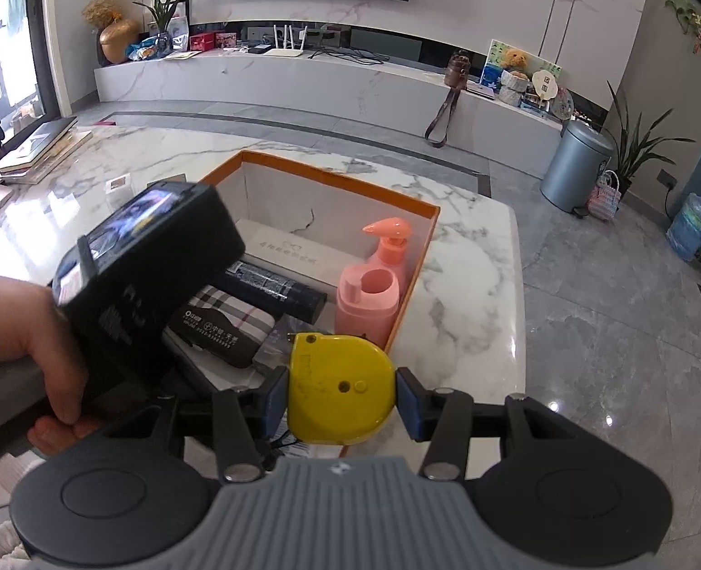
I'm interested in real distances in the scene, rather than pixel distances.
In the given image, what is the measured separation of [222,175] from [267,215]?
7.7cm

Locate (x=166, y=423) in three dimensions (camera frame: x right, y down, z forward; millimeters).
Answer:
(-45, 34, 68)

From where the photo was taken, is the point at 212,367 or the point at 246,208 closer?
the point at 212,367

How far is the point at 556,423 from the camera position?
0.07 meters

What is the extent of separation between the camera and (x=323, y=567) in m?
0.03

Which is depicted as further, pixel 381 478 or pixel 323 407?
pixel 323 407

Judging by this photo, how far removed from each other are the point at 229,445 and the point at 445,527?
0.05 meters

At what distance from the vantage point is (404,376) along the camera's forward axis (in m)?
0.11

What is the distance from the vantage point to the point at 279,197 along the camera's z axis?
1.206ft

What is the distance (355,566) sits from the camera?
0.03m

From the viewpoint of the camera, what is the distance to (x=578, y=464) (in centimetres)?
4.8

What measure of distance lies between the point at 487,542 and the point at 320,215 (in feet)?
1.16

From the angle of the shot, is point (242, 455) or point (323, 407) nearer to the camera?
point (242, 455)

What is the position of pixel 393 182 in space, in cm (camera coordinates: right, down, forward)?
(6.7, -15.9, 50.0)

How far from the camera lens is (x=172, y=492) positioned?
4.4 cm

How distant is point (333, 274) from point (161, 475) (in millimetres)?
312

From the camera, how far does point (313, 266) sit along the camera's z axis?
36.0cm

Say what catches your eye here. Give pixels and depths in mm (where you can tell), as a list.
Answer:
- golden vase (117, 40)
- tape measure (342, 390): 115 mm
- green potted plant (639, 138)
- white router (283, 52)
